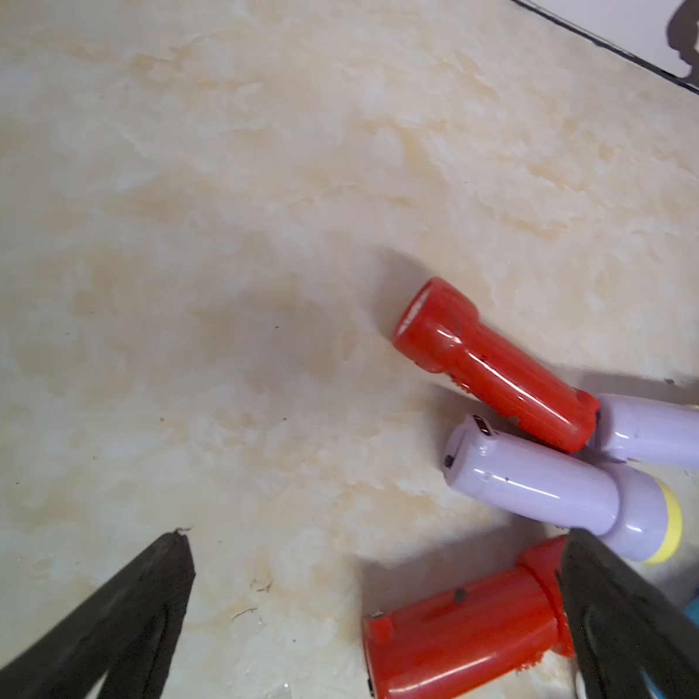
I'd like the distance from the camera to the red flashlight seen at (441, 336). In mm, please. 205 mm.
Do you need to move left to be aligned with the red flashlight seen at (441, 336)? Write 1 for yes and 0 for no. 0
